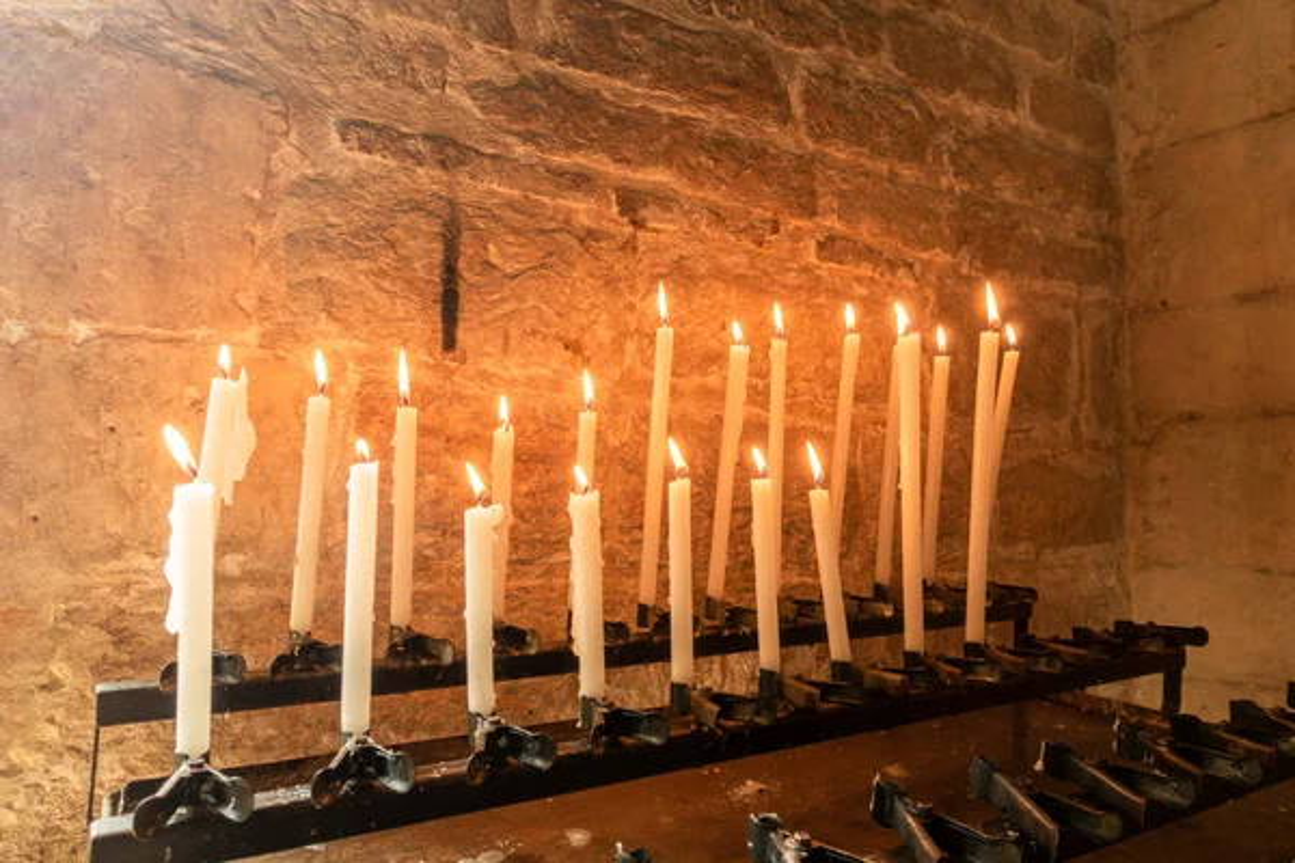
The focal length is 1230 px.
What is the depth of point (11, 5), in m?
0.783
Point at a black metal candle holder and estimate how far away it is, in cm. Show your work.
Location: (193, 799)
Edge pixels: (132, 814), (249, 786)
Span in the image = √((249 − 132)² + (814 − 786)²) = 120 px
Real span ≈ 5.4 cm
Distance from the camera = focal length × real span / span in the image = 1230 × 5.4 / 120 = 55.4 cm
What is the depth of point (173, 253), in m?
0.834
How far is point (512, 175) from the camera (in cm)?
96.9
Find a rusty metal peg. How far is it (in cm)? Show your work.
Location: (1093, 782)
Edge pixels: (1043, 749), (1144, 816)
Span in the image = √((1144 − 1043)² + (816 − 749)²) = 121 px
Real span ≈ 6.7 cm
Distance from the camera = focal length × real span / span in the image = 1230 × 6.7 / 121 = 68.1 cm
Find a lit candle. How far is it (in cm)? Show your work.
Location: (980, 473)
Edge pixels: (972, 641), (989, 288)
Span in the image = √((989 − 972)² + (641 − 288)²) = 353 px
Real span ≈ 24.0 cm
Distance from the camera = focal length × real span / span in the image = 1230 × 24.0 / 353 = 83.6 cm
